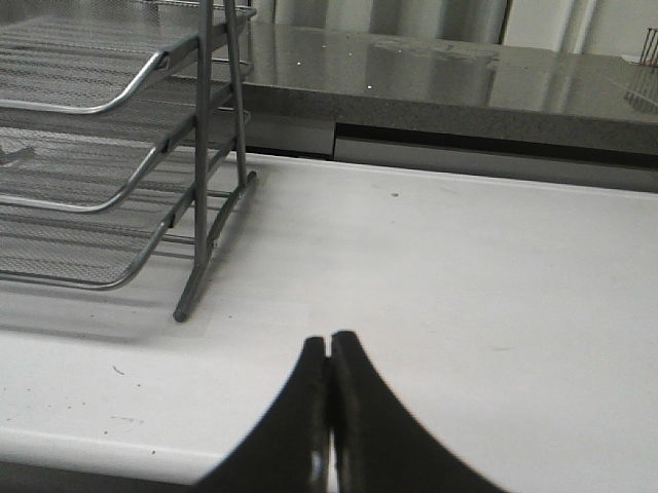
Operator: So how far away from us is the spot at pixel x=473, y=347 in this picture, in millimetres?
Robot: 388 mm
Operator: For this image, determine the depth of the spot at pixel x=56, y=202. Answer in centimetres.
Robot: 32.0 cm
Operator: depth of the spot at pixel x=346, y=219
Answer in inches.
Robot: 21.8 in
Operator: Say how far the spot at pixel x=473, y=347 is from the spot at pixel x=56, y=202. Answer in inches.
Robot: 12.1 in
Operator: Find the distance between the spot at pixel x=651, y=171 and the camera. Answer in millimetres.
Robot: 666 mm
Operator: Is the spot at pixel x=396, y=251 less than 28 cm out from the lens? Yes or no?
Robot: no
